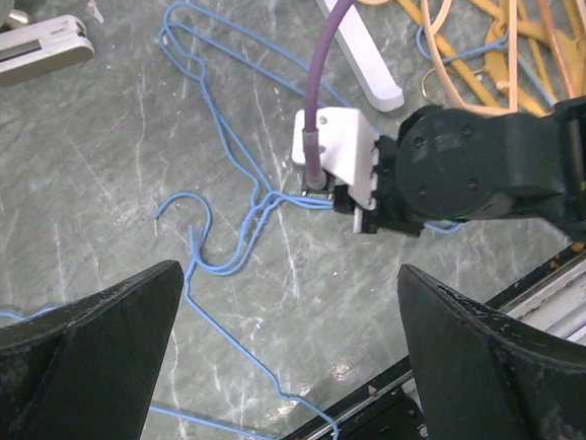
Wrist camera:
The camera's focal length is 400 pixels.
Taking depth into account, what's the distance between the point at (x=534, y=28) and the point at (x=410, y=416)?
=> 0.465 meters
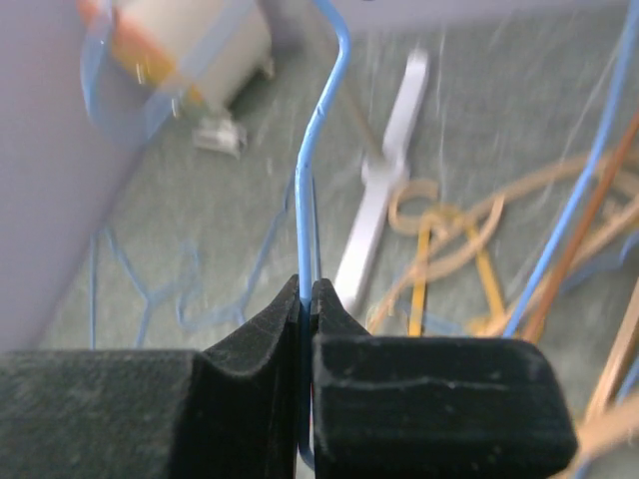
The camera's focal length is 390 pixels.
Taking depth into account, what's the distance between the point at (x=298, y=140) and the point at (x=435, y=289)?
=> 0.323 meters
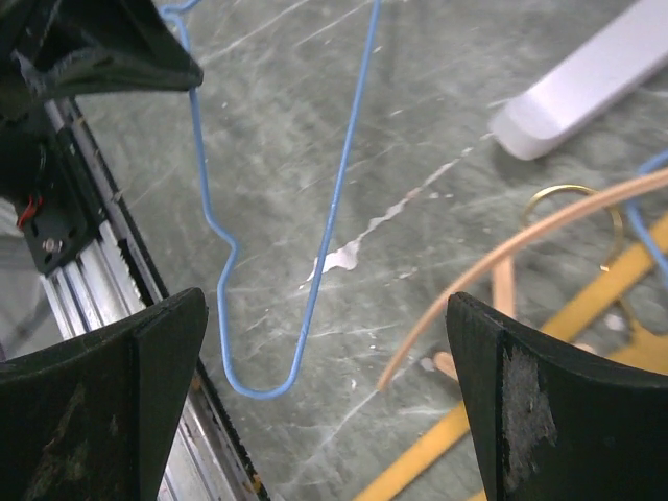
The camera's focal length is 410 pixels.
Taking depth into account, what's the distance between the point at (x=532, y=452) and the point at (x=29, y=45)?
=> 0.196 meters
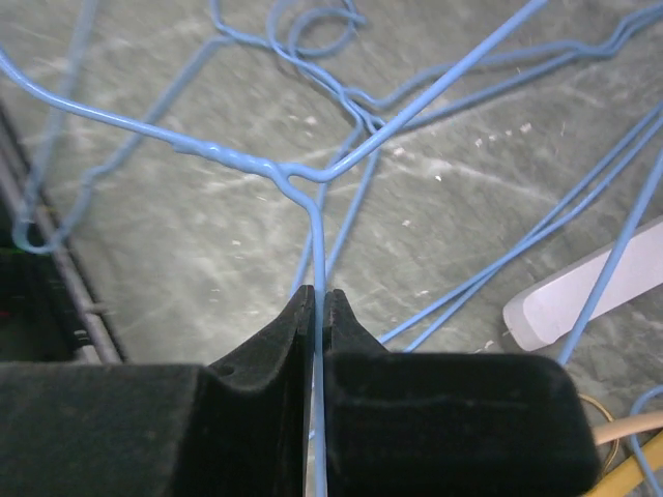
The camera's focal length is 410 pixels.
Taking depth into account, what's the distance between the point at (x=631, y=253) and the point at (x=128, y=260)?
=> 0.335 meters
